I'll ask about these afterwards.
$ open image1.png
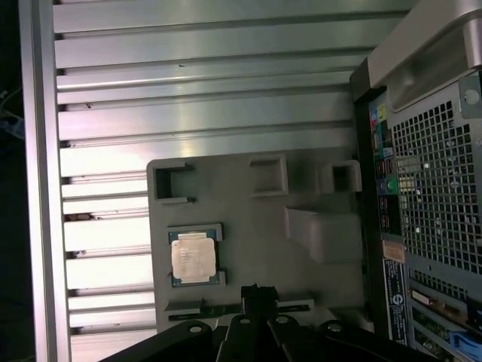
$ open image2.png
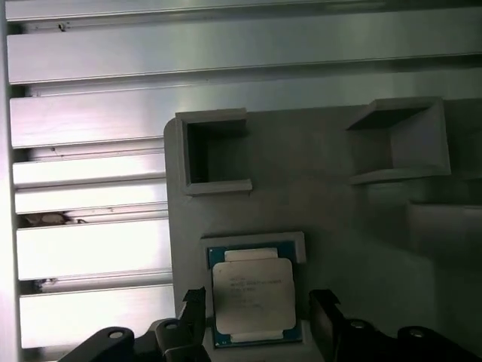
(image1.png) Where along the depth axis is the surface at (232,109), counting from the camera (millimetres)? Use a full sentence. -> The surface at (232,109) has a depth from the camera of 321 mm.
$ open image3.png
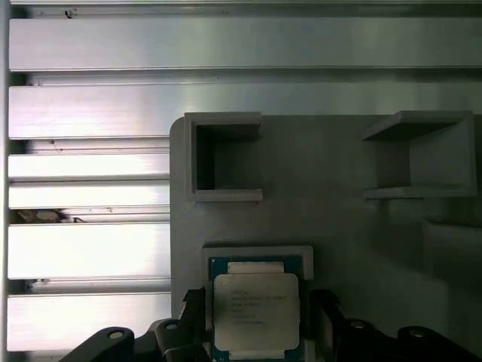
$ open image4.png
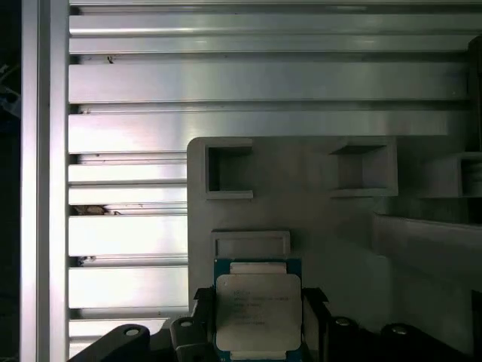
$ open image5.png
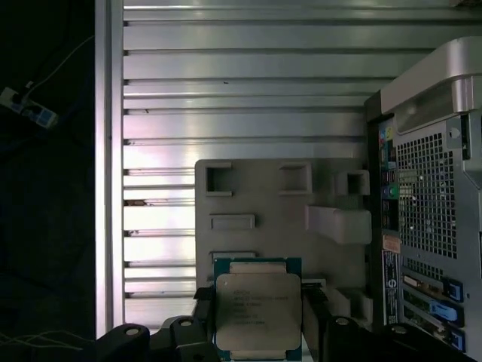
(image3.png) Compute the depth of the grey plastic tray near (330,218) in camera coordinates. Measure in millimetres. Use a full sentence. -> The range from the camera to the grey plastic tray near (330,218) is 165 mm.
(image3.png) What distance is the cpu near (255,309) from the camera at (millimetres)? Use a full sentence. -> From the lens, the cpu near (255,309) is about 148 mm away.
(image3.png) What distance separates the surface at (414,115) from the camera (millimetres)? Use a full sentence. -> Along the camera's viewing axis, the surface at (414,115) is 131 mm out.
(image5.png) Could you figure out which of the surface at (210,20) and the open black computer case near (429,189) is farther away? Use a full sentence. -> As for the surface at (210,20) and the open black computer case near (429,189), the farther away is the surface at (210,20).
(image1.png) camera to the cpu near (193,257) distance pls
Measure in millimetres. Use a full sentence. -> As far as I can tell, the cpu near (193,257) is 294 mm from the camera.
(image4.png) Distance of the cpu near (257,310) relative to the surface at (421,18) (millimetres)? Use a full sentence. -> A straight line from the surface at (421,18) to the cpu near (257,310) would be 259 mm long.
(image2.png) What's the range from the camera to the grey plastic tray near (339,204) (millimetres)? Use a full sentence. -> Seen from the camera, the grey plastic tray near (339,204) lies at a depth of 175 mm.
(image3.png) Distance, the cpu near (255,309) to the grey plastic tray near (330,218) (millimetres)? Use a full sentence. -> Taking depth into account, the cpu near (255,309) and the grey plastic tray near (330,218) are 63 mm apart.
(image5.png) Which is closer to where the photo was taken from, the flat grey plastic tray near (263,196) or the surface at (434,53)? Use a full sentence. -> When the flat grey plastic tray near (263,196) and the surface at (434,53) are compared by distance to the camera, the closer is the surface at (434,53).
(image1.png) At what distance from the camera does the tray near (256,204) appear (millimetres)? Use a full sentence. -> Looking through the camera, the tray near (256,204) is about 311 mm away.
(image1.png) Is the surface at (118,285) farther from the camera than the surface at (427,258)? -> Yes.
